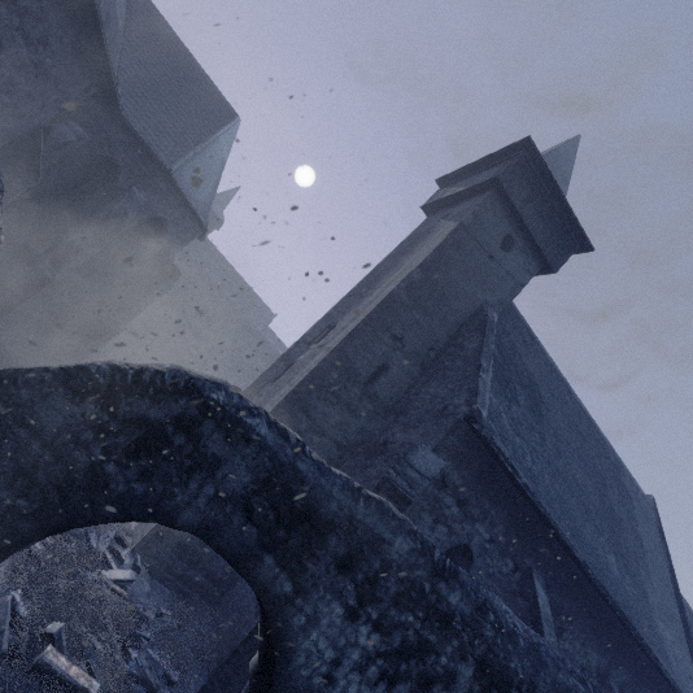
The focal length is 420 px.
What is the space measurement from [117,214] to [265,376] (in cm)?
699

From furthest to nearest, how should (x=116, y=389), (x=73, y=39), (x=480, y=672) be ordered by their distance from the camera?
(x=73, y=39)
(x=480, y=672)
(x=116, y=389)

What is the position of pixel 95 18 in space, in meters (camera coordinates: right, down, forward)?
(-5.43, -7.09, 8.23)

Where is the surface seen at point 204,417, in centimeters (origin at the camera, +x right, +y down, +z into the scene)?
(-131, 64, 378)

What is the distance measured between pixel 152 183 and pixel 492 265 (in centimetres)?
1192

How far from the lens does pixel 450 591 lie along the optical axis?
4.76 m

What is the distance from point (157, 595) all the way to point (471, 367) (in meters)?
8.78

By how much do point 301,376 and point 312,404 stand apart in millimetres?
737

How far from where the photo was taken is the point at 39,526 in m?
3.31

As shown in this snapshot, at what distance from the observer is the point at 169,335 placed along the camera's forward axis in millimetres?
27923

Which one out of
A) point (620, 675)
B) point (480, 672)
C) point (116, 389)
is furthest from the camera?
point (620, 675)

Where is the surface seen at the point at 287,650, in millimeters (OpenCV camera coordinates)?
(-561, 2818, 4030)

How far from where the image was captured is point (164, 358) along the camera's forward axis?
27.6 metres

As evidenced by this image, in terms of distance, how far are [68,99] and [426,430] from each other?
1282 cm

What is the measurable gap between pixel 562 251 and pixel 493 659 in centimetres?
1237

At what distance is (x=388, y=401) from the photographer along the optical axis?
11.6m

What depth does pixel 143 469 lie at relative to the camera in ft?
11.7

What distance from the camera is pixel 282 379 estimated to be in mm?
11556

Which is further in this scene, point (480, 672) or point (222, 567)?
point (222, 567)

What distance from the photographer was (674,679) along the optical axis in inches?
493

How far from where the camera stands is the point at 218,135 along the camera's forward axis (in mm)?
16527

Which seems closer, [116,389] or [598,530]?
[116,389]

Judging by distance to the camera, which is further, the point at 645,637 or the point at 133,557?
the point at 645,637
